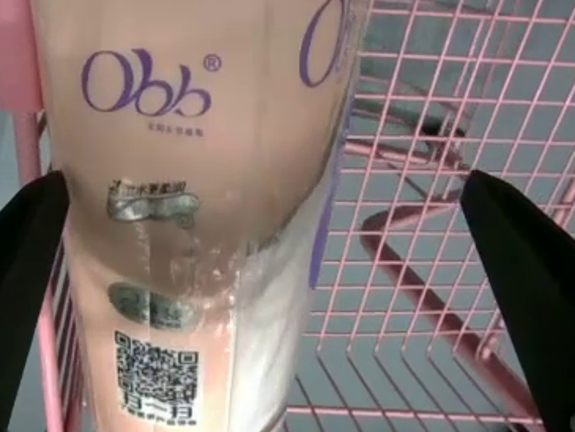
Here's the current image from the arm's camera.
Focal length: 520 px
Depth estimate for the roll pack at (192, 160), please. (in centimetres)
around 11.7 centimetres
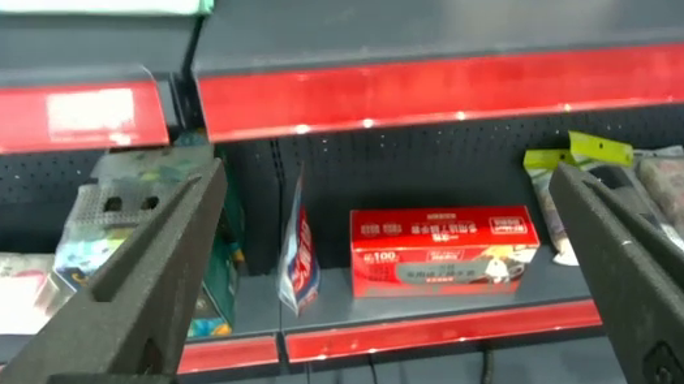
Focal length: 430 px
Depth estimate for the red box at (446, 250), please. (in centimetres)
around 53.5 centimetres
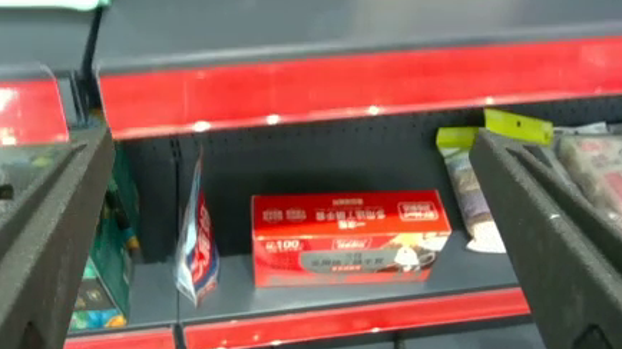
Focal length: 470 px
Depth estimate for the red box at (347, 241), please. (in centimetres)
around 57.7 centimetres
